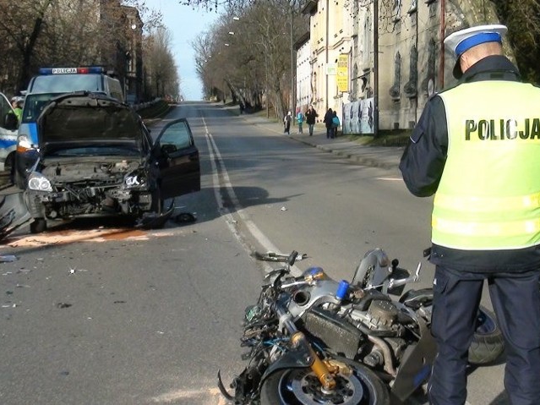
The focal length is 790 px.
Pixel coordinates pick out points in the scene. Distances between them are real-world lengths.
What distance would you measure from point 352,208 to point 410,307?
8.96m

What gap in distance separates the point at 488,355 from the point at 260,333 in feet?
4.79

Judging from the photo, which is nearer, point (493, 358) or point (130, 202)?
point (493, 358)

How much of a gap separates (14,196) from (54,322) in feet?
16.9

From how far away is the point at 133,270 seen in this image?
27.6 feet

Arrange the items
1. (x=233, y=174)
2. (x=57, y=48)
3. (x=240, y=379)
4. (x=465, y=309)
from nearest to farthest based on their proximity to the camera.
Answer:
(x=465, y=309)
(x=240, y=379)
(x=233, y=174)
(x=57, y=48)

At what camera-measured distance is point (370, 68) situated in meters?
44.9

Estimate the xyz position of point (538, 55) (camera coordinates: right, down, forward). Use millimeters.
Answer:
(9905, -5420, 29096)

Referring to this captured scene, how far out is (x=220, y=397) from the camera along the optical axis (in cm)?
462

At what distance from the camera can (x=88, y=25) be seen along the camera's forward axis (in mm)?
41580

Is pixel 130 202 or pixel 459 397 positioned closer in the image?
pixel 459 397

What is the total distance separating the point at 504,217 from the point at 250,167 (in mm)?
19830

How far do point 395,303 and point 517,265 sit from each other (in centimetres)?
149

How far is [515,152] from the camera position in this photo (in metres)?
3.21

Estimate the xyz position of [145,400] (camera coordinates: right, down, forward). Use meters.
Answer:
(-0.73, 1.16, 4.62)

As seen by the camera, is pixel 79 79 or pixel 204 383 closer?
pixel 204 383

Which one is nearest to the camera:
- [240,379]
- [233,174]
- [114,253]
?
[240,379]

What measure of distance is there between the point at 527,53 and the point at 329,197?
1656 cm

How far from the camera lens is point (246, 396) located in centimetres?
419

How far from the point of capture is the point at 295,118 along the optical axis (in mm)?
64019

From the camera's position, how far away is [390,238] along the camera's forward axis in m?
10.4

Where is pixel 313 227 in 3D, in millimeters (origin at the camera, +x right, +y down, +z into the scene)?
(639, 369, 11459)

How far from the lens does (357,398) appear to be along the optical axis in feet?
12.9
